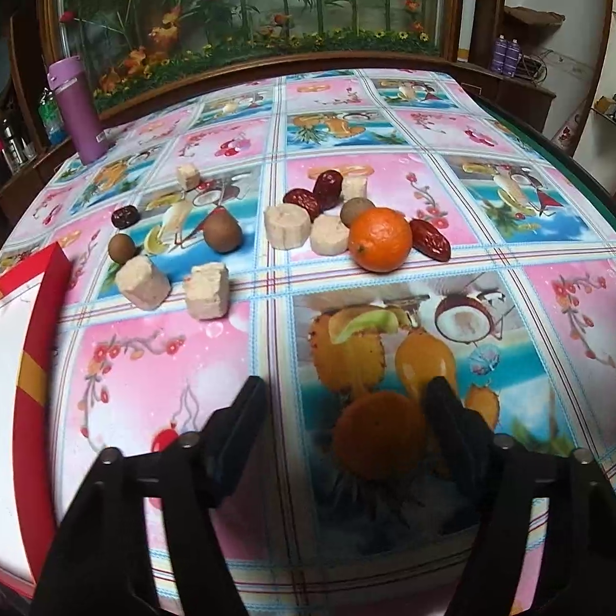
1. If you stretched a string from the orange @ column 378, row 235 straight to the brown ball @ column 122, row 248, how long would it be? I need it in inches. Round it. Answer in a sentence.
The distance separating the orange @ column 378, row 235 and the brown ball @ column 122, row 248 is roughly 7 in.
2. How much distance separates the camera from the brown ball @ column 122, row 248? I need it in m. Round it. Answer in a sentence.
The estimated depth of the brown ball @ column 122, row 248 from the camera is 0.16 m.
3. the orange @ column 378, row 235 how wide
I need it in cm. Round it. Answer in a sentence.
For the orange @ column 378, row 235, the width is 3 cm.
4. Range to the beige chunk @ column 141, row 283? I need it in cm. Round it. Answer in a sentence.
Relative to the camera, the beige chunk @ column 141, row 283 sits at a depth of 13 cm.
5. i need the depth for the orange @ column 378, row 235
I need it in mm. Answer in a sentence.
Relative to the camera, the orange @ column 378, row 235 sits at a depth of 140 mm.
